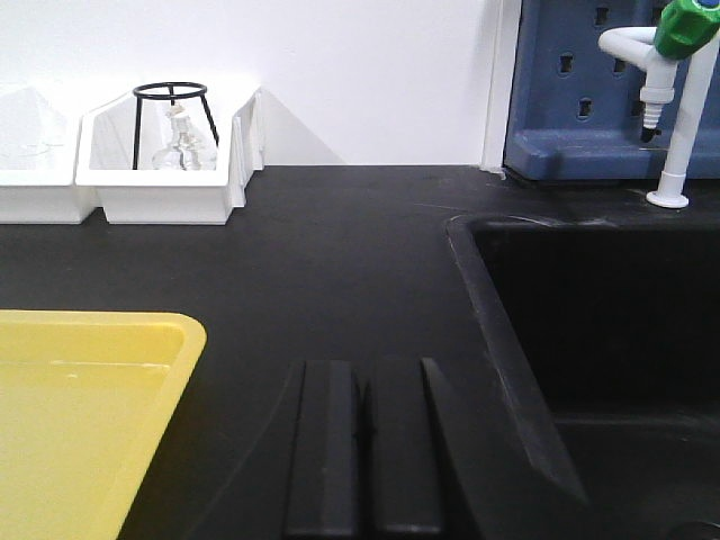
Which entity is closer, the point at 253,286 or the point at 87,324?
the point at 87,324

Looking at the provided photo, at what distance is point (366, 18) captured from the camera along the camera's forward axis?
2.329ft

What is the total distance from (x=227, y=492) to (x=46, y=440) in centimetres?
31.6

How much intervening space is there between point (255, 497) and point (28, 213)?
2.073 feet

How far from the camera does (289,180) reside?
0.740 meters

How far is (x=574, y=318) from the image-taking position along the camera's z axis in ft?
2.116

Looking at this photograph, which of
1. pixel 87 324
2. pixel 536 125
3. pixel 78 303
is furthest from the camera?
pixel 536 125

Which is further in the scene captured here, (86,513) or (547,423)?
(547,423)

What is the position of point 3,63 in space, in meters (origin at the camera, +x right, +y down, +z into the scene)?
(-0.467, -0.248, 0.736)

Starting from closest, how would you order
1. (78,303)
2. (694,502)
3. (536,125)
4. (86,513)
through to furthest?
(86,513)
(78,303)
(694,502)
(536,125)

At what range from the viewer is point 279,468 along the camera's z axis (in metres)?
0.081

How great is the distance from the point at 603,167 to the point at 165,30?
57.3 centimetres

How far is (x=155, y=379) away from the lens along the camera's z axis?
0.375 metres

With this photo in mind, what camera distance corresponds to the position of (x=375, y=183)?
2.381 feet

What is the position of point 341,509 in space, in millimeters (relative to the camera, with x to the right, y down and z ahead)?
(-2, 33, 72)

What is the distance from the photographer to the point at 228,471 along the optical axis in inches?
12.00

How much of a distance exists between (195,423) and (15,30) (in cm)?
64.0

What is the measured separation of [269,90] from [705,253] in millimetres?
562

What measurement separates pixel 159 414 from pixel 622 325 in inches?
21.21

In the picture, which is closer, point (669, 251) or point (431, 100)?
point (669, 251)

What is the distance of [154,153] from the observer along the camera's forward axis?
0.650m

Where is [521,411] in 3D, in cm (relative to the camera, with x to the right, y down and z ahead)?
(10.2, 10.0, 35.0)

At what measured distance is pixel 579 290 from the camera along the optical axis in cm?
62.9
